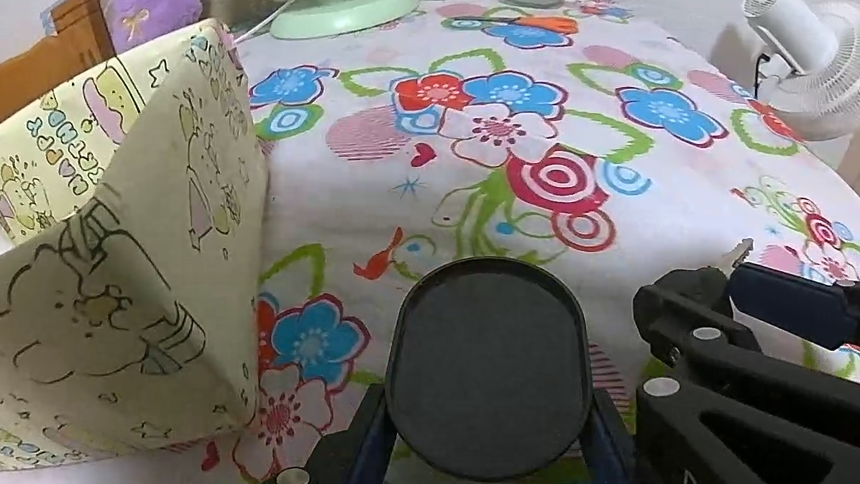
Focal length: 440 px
the black oval dish at (489, 367) - width: 2.2 inches.
the yellow cartoon-print fabric box at (110, 335) depth (from camera): 2.9 inches.
